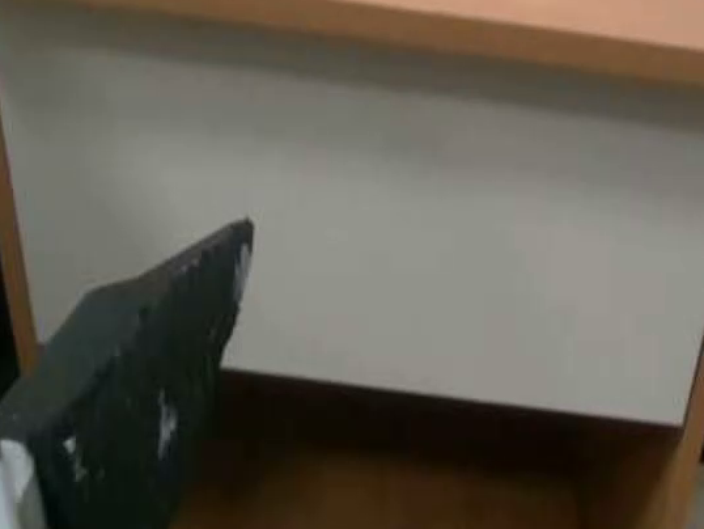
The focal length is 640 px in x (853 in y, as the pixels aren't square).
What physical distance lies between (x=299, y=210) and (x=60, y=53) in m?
0.122

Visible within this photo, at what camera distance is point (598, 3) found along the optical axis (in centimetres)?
29.9

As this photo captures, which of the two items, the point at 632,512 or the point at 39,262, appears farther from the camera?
the point at 632,512

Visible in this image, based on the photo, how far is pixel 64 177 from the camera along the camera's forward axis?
1.123ft

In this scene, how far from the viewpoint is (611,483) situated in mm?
464

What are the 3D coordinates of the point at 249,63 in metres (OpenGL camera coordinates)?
(-0.046, 0.070, -0.302)

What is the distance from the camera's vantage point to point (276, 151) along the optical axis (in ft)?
1.036

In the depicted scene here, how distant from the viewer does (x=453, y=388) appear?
0.346 metres

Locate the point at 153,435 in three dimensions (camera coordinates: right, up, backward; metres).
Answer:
(-0.027, -0.018, -0.095)

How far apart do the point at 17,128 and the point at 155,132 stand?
70mm

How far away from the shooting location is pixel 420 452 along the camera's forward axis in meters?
0.619

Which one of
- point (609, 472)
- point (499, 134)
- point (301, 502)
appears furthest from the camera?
point (301, 502)

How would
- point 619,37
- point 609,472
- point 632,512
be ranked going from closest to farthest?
point 619,37 < point 632,512 < point 609,472

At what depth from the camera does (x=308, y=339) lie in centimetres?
35.0

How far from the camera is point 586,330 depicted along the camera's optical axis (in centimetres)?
32.1

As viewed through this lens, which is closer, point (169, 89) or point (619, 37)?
point (619, 37)

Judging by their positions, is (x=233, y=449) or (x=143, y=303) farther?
(x=233, y=449)

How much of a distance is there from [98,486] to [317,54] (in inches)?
9.07

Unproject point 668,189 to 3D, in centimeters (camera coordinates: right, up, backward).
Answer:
(15.2, 2.7, -28.7)

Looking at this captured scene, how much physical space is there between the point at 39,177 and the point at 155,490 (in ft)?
0.940

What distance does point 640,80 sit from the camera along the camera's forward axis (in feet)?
0.887

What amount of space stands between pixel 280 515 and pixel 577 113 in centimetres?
39.2
